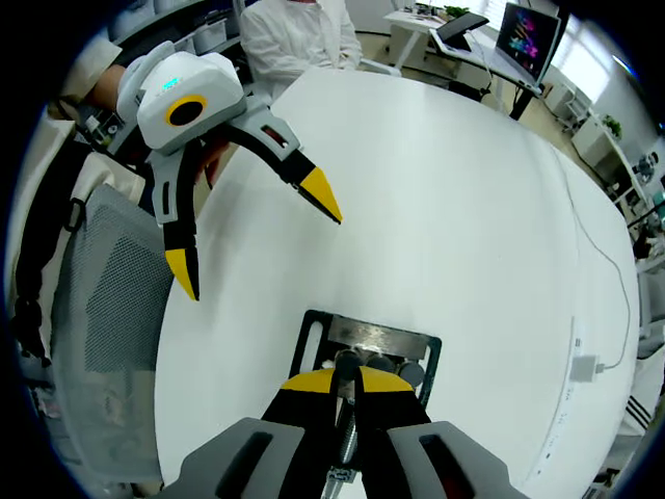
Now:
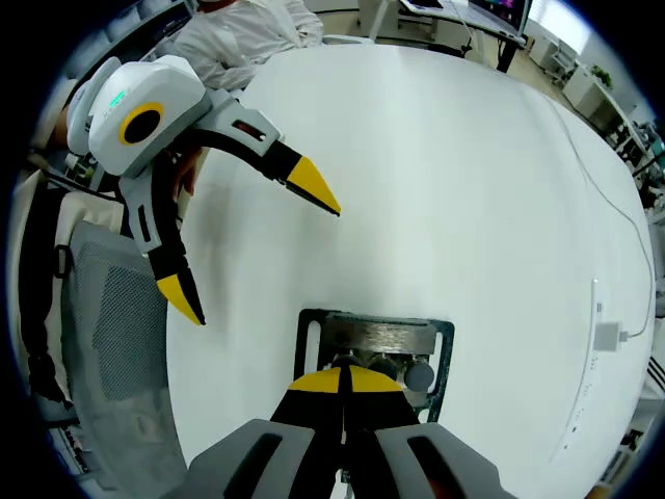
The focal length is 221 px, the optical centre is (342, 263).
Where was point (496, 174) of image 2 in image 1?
[490, 208]
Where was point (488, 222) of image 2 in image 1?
[479, 250]
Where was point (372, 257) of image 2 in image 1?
[371, 268]
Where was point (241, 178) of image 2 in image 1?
[255, 177]
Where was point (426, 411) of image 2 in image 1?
hidden
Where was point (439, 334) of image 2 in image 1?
[428, 346]
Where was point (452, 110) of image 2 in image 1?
[458, 146]
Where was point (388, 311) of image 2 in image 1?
[380, 320]
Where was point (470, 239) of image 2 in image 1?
[461, 263]
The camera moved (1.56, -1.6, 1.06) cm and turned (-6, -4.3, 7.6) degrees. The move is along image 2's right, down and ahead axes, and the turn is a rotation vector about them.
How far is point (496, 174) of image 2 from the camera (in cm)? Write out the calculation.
Match in image 1: (490, 208)
Lens distortion: too large to triangulate
Estimated depth ~ 19.9 cm
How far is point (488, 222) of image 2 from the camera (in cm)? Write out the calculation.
Match in image 1: (479, 250)
Lens distortion: too large to triangulate
Estimated depth ~ 19.0 cm
